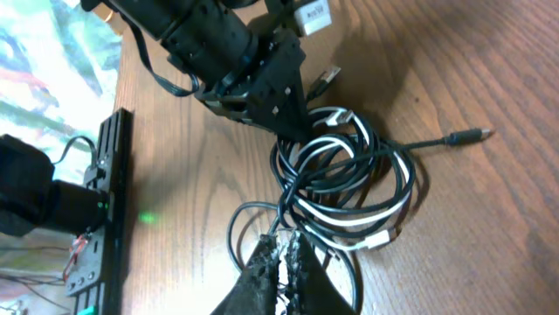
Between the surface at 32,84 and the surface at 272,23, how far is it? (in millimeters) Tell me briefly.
My estimate is 926 millimeters.
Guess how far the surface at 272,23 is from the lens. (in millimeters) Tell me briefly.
Looks like 235 millimeters.
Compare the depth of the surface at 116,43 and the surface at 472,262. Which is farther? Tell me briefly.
The surface at 116,43.
